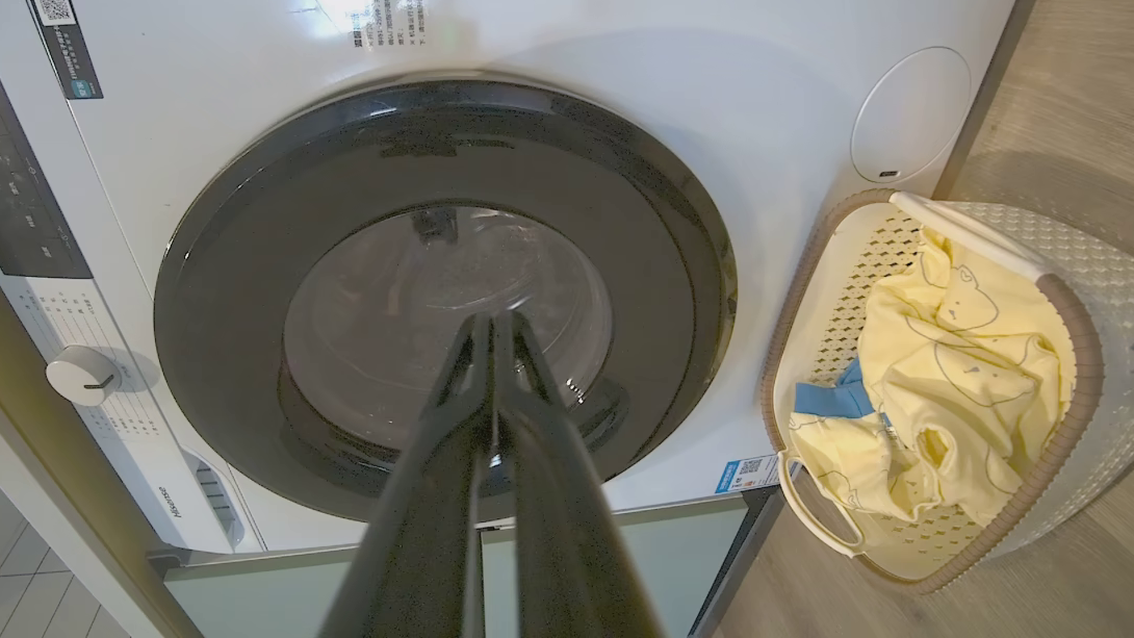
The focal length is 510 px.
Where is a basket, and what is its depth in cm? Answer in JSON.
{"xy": [864, 256], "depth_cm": 44.7}
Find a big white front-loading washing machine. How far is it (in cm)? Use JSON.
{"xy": [281, 162], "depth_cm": 32.2}
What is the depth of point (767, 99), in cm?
38.2
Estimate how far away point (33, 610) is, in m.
1.017
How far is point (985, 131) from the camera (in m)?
0.426
